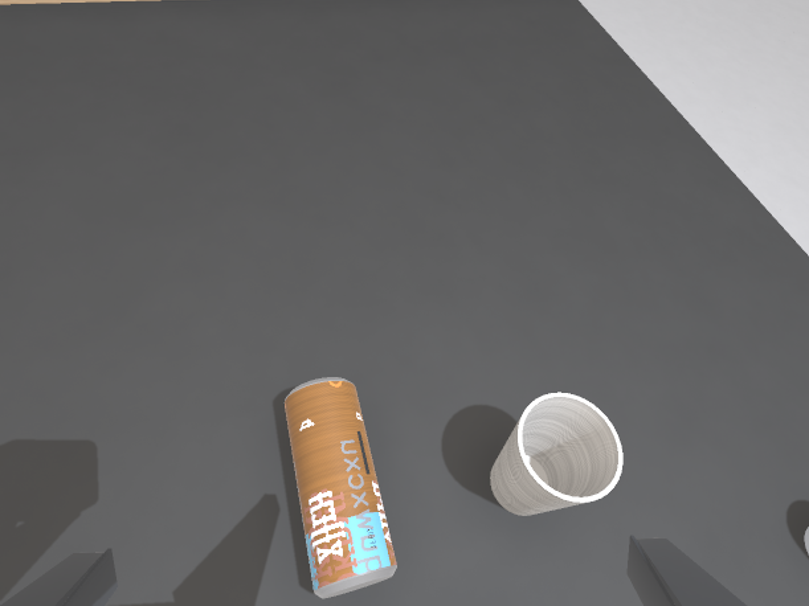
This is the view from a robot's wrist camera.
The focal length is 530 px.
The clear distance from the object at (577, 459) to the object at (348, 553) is 0.085 metres.
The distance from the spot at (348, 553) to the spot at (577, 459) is 0.170 metres.
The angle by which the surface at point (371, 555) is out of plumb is 69 degrees.
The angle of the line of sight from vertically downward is 33 degrees.
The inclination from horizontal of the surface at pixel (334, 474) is 7 degrees.
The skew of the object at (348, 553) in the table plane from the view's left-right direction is 75 degrees.
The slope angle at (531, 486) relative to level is 85 degrees.
